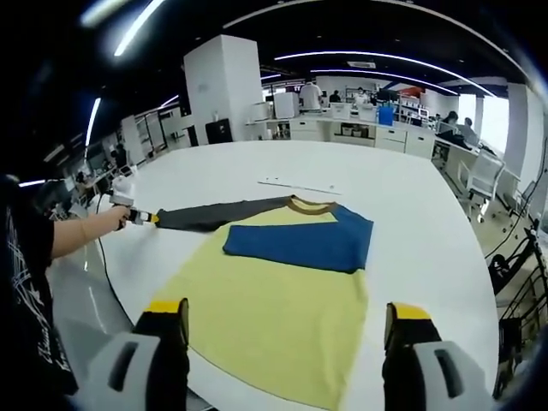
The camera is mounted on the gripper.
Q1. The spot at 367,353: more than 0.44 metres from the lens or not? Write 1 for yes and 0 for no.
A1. 0

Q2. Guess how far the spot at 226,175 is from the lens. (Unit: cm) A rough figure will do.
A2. Close to 71 centimetres.

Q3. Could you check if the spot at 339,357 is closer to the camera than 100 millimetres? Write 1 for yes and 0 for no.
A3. 0

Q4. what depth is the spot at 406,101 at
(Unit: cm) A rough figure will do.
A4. Looks like 386 centimetres.

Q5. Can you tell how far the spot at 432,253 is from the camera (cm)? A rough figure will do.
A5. Looks like 28 centimetres.

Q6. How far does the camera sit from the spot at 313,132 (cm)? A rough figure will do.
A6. Around 222 centimetres.

